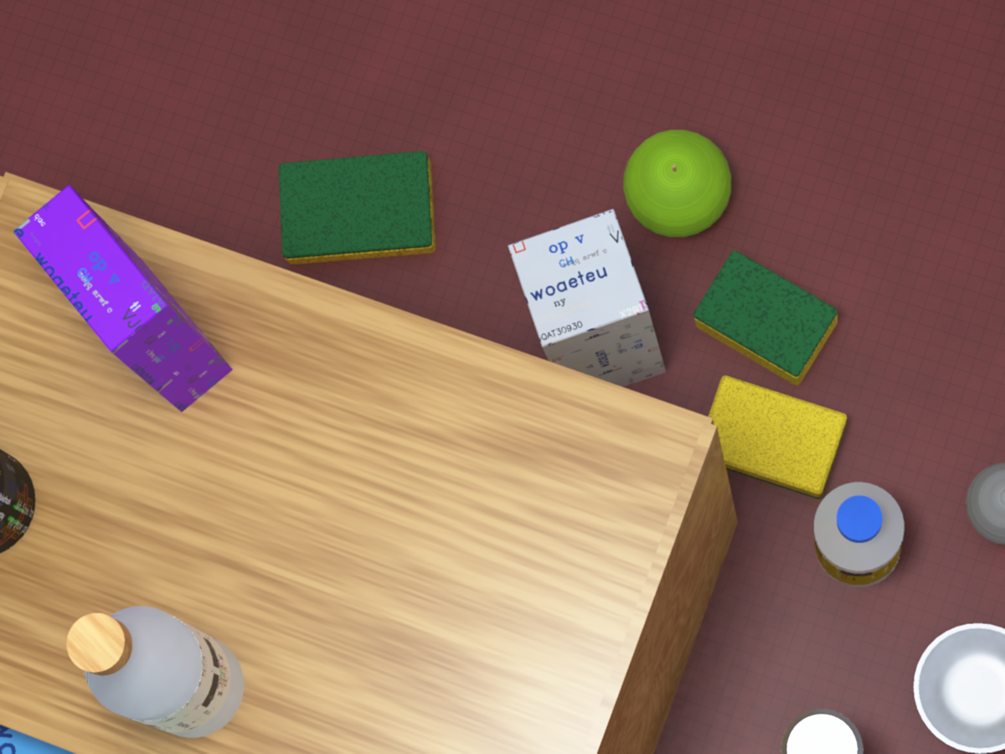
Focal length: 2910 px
what is distance of the box at x=121, y=299 to the camera
(Unit: metres) Digits only. Answer: 1.57
Compute the norm of the vector from the spot at pixel x=639, y=205 to the sponge at x=776, y=436. (Unit: metres) Digits only. Answer: 0.19
From where the camera stands, is the sponge at x=776, y=436 or the bottle at x=157, y=670 closer? Answer: bottle
How far away from the viewer does the spot at pixel x=466, y=654 sit? (Unit: metres) Digits only. Answer: 1.68
Camera distance of the spot at pixel x=988, y=648? (Unit: metres) Digits only. Answer: 2.01
